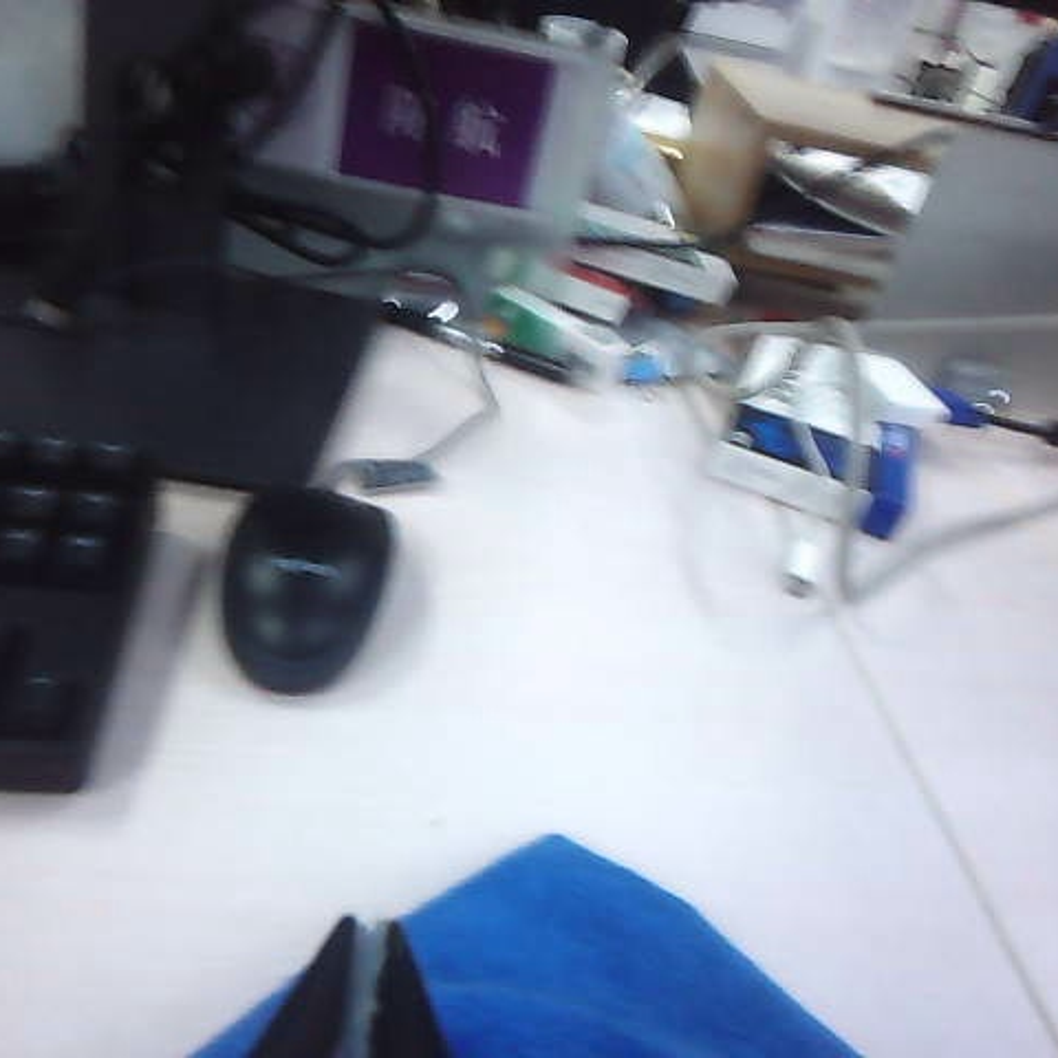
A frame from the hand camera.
### To grasp the black mouse at column 305, row 585, what opening width is needed (m)? No need to be exact. Format: JSON
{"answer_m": 0.05}

### Give the depth of the rag at column 580, row 970 relative to the camera. Report lengths in m. No need to be exact. Format: JSON
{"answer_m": 0.24}

